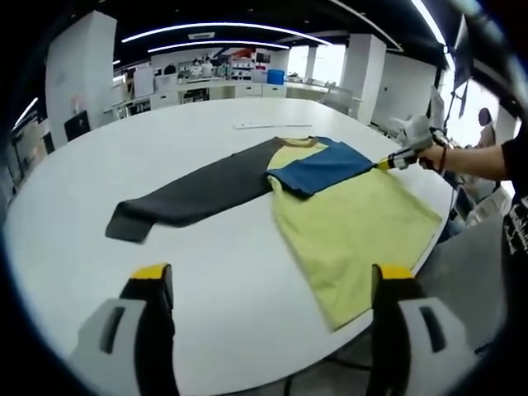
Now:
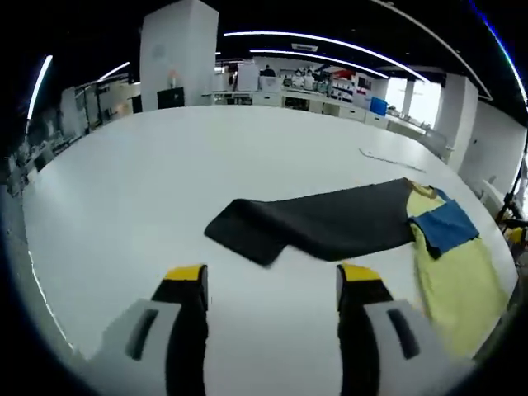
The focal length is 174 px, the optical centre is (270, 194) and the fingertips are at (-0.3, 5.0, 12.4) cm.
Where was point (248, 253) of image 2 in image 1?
[128, 238]
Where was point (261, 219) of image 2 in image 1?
[132, 212]
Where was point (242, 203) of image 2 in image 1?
[123, 204]
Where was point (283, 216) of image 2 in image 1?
[148, 204]
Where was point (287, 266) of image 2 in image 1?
[153, 238]
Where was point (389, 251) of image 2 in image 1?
[242, 205]
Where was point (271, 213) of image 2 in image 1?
[139, 205]
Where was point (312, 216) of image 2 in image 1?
[172, 197]
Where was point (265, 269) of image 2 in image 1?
[140, 245]
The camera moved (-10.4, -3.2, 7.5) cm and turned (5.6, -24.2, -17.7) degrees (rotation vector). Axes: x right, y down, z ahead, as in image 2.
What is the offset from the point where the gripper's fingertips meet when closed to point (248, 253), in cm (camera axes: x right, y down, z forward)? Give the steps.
In image 1: (128, 238)
Lens distortion: too large to triangulate
Depth by eye ≈ 18.2 cm
Right of the camera ≈ -2.5 cm
Down from the camera ≈ 6.5 cm
From the fingertips = (right, down, depth) - fingertips = (-2.5, 6.5, 18.2) - (-0.3, 5.0, 12.4) = (-2.2, 1.5, 5.8) cm
Would the fingertips close on that exact spot? no
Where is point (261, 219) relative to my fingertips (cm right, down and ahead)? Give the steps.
In image 1: (132, 212)
Lens distortion: too large to triangulate
Depth by eye ≈ 21.8 cm
Right of the camera = (x - centre x) · depth / focal length = (261 - 270) · 21.8 / 174 = -1.1 cm
Down from the camera = (y - centre y) · depth / focal length = (219 - 194) · 21.8 / 174 = 3.1 cm
From the fingertips = (right, down, depth) - fingertips = (-1.1, 3.1, 21.8) - (-0.3, 5.0, 12.4) = (-0.8, -1.9, 9.4) cm
Would the fingertips close on that exact spot? no
